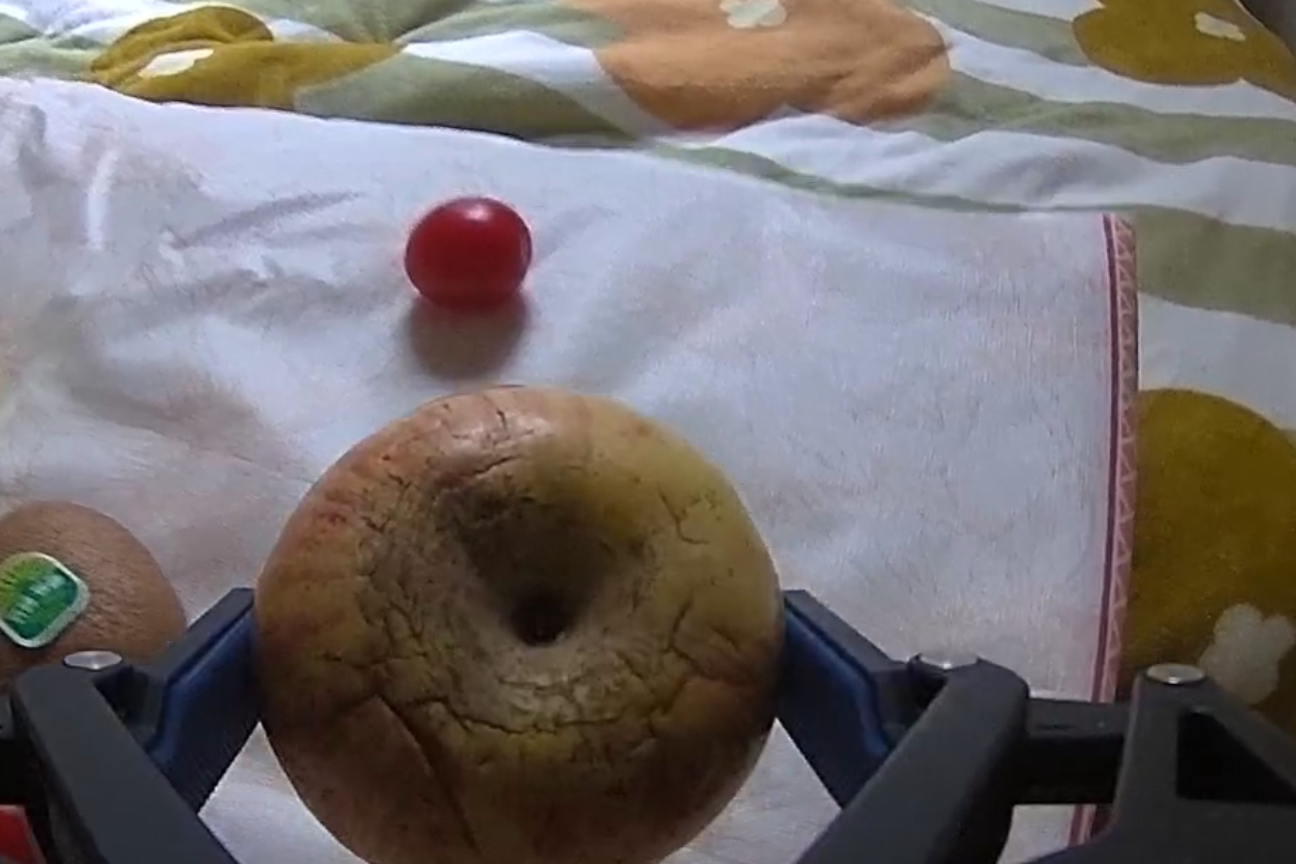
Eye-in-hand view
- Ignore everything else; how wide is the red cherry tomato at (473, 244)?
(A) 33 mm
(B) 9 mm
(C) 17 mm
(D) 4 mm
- A
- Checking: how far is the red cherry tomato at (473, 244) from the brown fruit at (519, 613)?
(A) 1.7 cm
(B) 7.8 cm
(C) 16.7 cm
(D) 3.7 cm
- C
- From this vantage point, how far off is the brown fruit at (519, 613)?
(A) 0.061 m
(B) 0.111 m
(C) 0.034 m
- B
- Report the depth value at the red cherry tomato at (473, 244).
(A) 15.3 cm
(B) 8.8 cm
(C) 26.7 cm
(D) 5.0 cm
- C
